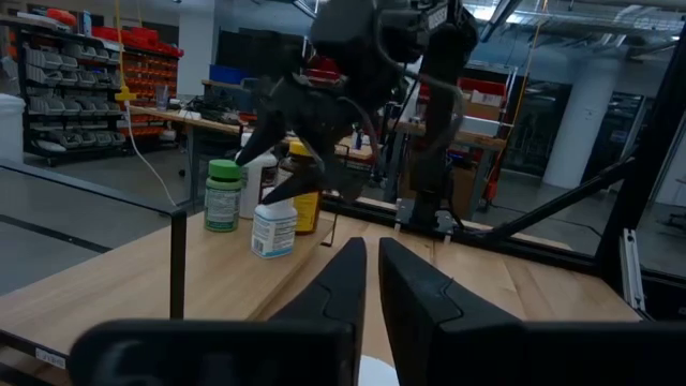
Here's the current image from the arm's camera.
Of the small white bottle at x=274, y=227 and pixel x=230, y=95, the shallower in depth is the small white bottle at x=274, y=227.
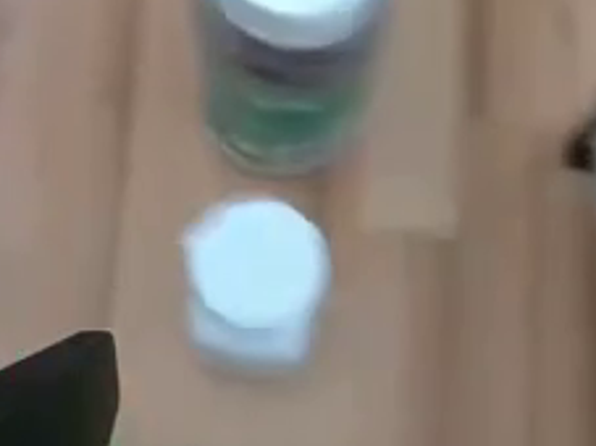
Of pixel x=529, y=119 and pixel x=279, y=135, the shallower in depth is pixel x=279, y=135.
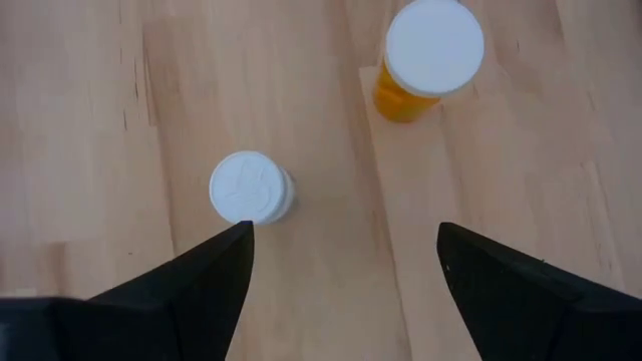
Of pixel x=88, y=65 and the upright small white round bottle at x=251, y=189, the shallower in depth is the upright small white round bottle at x=251, y=189.
